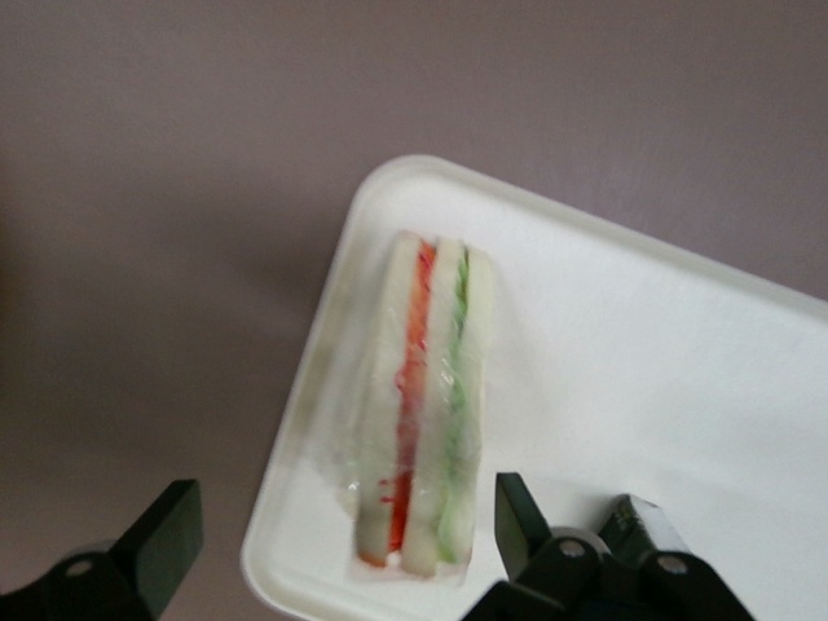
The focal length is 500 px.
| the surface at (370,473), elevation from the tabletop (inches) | 3 |
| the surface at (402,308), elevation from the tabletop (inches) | 1 |
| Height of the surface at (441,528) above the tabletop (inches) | 3 |
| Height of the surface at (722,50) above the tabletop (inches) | 0 |
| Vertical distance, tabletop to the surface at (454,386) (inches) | 2 |
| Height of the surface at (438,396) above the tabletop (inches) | 2 |
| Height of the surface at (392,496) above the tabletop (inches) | 3 |
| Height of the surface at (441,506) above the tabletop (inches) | 3 |
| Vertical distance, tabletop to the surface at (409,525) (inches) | 3 |
